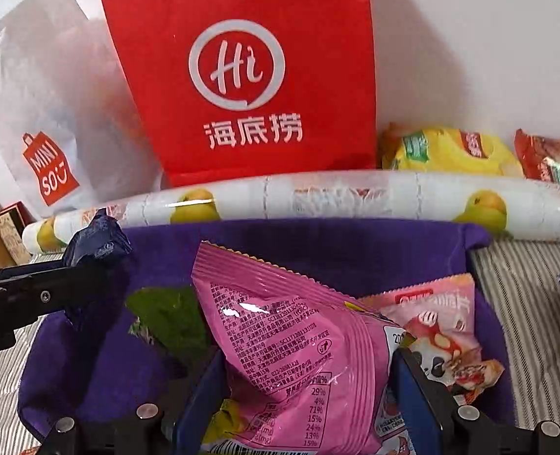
- Estimate, in the real 3D scene, the distance from the spot at (404,254) to the spot at (366,323). Report lengths in cm. Digits only.
= 13.0
- Estimate, in the real 3D scene, the distance from the spot at (132,363) to the spot at (542,411). Report lengths in cm. Digits only.
= 30.2
- Estimate, in the real 3D scene, the distance from the spot at (86,128) to the spot at (437,395). Report lengths in cm. Digits only.
= 35.7
- Please report the distance between the lens and the spot at (437,395). Report lengths in cm. Digits only.
= 6.8
- Where along the depth axis is the spot at (467,296), counting from the camera in cm? Digits only.
= 15.4
- Work out how far the spot at (132,363) is from the camera's viewpoint. Report lengths in cm. Digits only.
= 19.7
